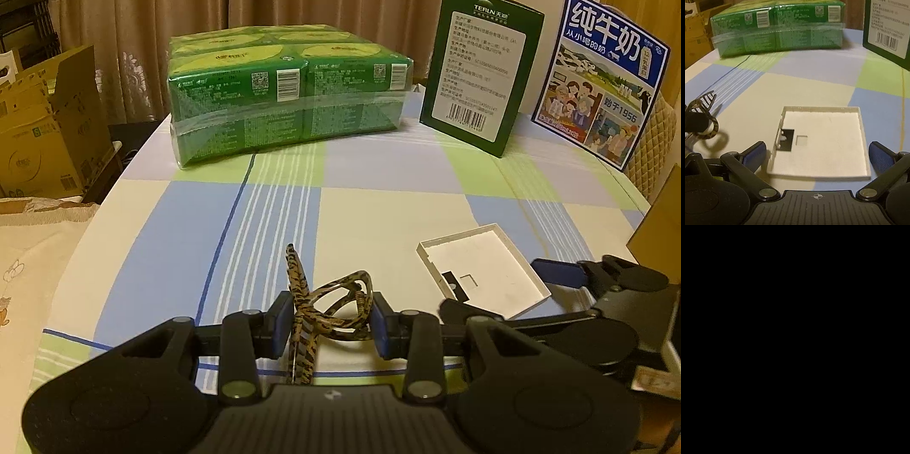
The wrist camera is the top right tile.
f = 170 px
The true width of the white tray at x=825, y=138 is nine centimetres.
